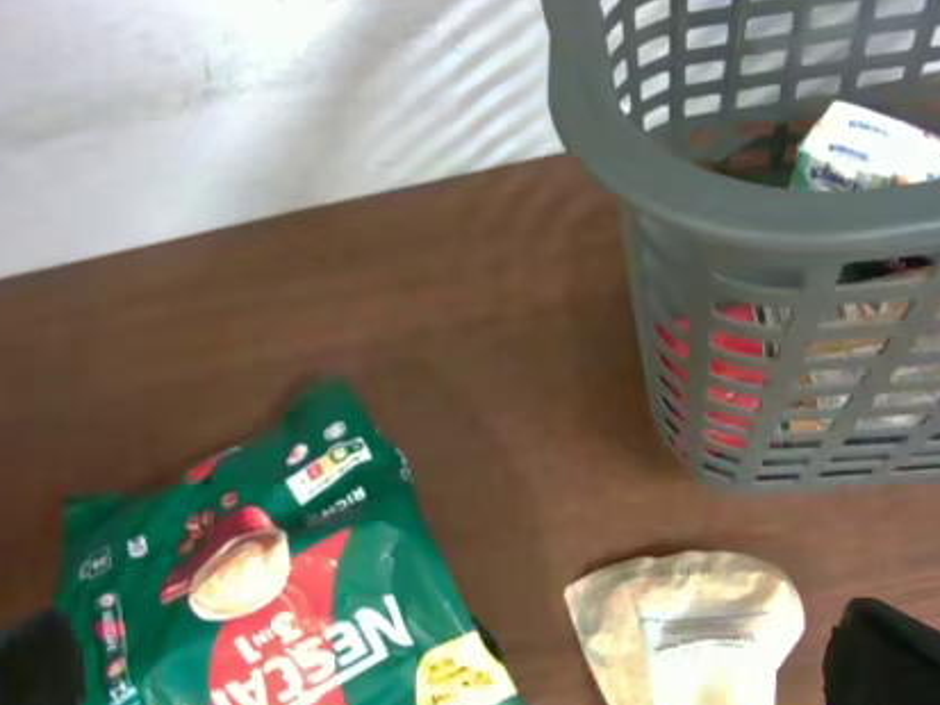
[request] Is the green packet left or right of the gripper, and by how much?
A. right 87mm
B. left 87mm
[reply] B
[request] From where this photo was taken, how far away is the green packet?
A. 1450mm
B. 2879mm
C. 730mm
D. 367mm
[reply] D
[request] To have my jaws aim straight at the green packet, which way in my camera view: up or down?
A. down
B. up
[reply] A
